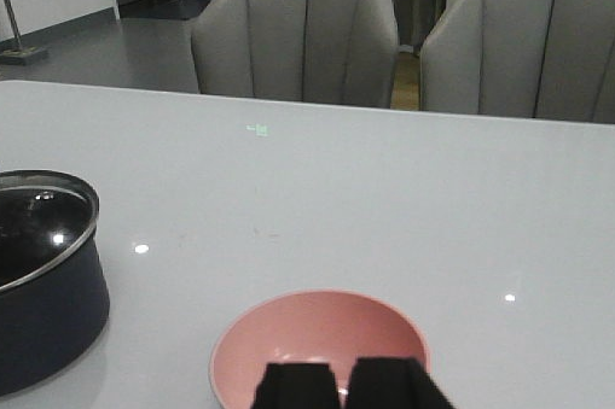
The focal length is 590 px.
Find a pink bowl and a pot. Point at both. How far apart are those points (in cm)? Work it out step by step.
Pink bowl: at (334, 328), depth ~ 42.3 cm
Pot: at (27, 298), depth ~ 38.9 cm
Difference in the image plane ~ 20.1 cm
Depth difference = 42.3 - 38.9 = 3.4 cm
Distance = sqrt(difference in the image plane**2 + depth difference**2) = sqrt(20.1**2 + 3.4**2) = 20.4 cm
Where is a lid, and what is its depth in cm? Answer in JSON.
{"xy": [38, 220], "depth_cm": 44.9}
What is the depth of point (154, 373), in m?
0.439
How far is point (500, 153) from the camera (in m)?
0.760
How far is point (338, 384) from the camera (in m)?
0.403
